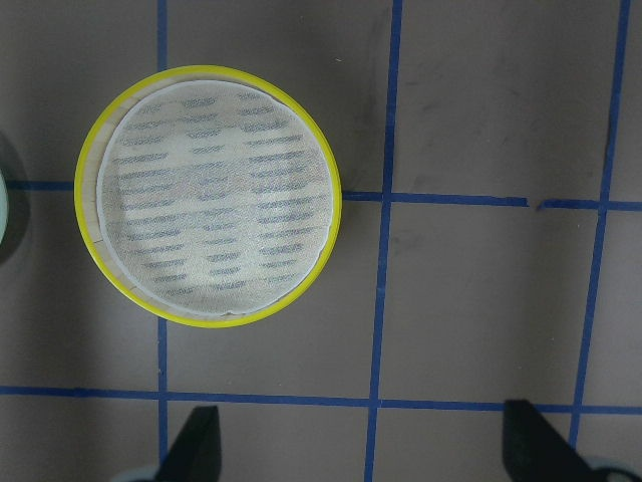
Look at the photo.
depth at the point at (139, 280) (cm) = 42
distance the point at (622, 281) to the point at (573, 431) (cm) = 19
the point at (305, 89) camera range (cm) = 49
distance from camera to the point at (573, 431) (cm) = 55
